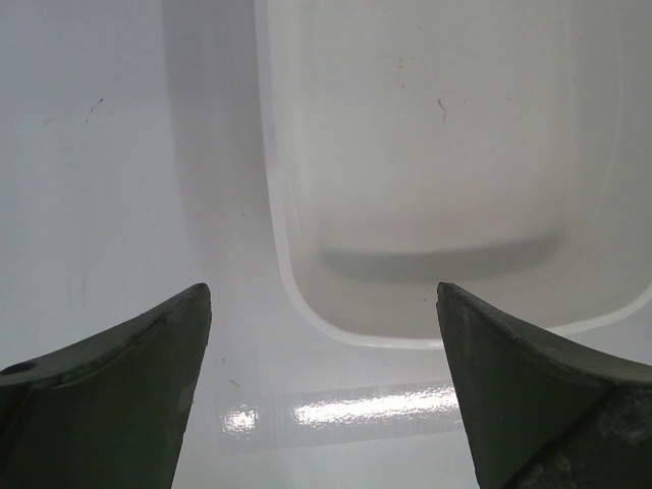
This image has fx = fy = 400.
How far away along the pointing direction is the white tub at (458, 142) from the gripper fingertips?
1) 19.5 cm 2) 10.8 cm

1) 19.5 cm

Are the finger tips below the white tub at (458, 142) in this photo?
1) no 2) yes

2) yes

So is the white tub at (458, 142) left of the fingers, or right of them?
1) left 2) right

2) right

